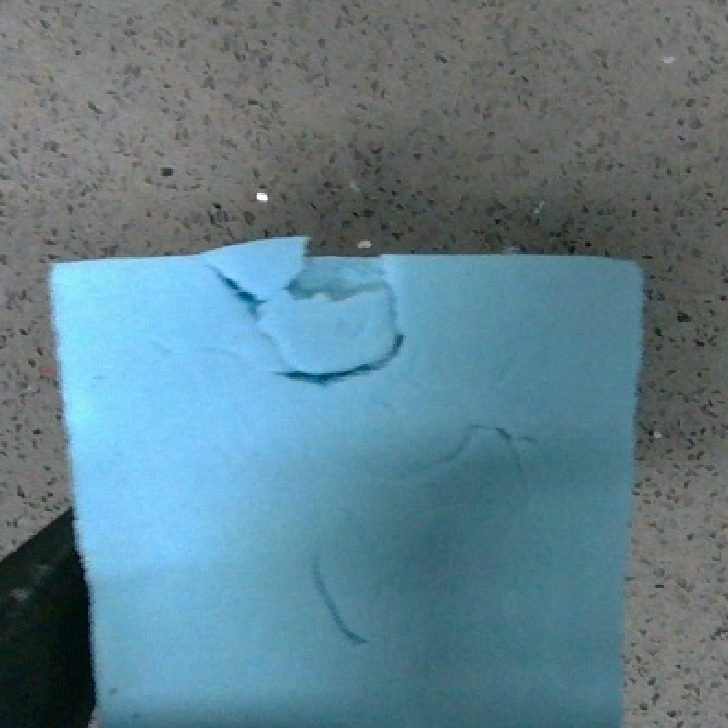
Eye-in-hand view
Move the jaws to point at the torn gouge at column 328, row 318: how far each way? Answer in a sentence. To point right at the torn gouge at column 328, row 318, I need to shift 0.5 inches left and 1.4 inches up.
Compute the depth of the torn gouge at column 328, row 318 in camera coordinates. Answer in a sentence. The camera depth at the torn gouge at column 328, row 318 is 2.9 inches.
